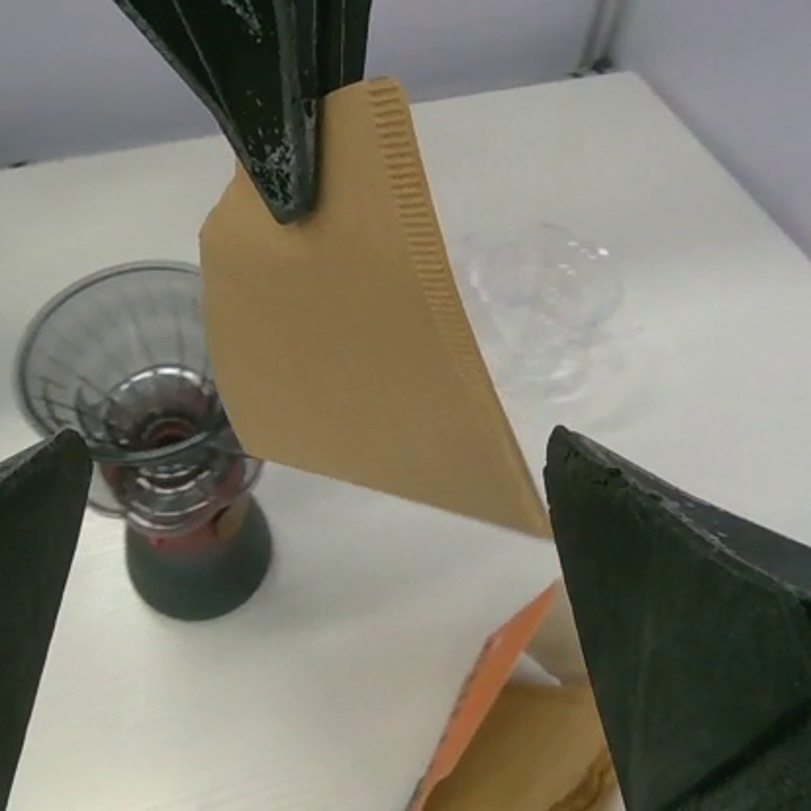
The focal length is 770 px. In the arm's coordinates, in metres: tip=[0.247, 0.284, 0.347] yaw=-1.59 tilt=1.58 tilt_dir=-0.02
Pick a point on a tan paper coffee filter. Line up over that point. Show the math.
Tan paper coffee filter: at (351, 375)
Going straight down, the gripper lands at: (293, 792)
Offset right in the picture ≈ 0.008 m
Offset up in the picture ≈ 0.033 m
Picture right, in the arm's axes = (cos(yaw), sin(yaw)) = (cos(-1.59), sin(-1.59)) = (-0.019, -1.000)
Picture up, in the arm's axes = (-sin(yaw), cos(yaw)) = (1.000, -0.019)
Move = offset right * picture right + offset up * picture up = 0.008 * (-0.019, -1.000) + 0.033 * (1.000, -0.019) = (0.033, -0.009) m
Goal = tip + move = (0.247, 0.284) + (0.033, -0.009) = (0.280, 0.275) m
Length of the move = sqrt(0.033^2 + (-0.009)^2) = 0.034 m
Lined up already (within 0.02 m)? 0.034 >= 0.02, so no
